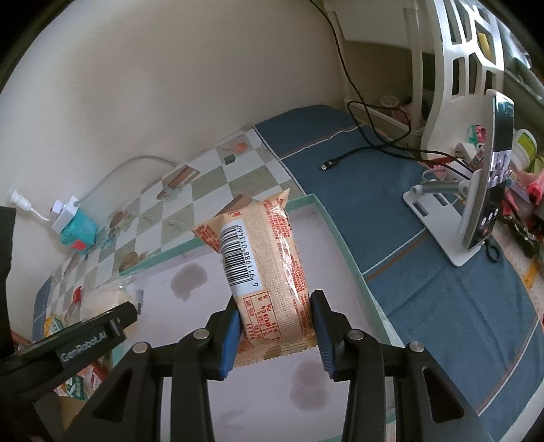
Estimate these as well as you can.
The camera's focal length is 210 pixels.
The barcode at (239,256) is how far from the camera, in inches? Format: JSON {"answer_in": 4.1}
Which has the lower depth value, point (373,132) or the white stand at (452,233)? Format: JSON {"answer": "white stand at (452,233)"}
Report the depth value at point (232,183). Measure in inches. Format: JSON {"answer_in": 12.4}
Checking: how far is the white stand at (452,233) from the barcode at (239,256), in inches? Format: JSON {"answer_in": 9.2}
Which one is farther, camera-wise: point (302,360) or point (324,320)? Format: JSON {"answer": "point (302,360)"}
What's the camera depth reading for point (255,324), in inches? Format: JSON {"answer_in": 3.8}
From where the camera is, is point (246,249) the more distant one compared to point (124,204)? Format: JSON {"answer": false}
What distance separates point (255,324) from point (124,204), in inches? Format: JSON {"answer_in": 19.0}
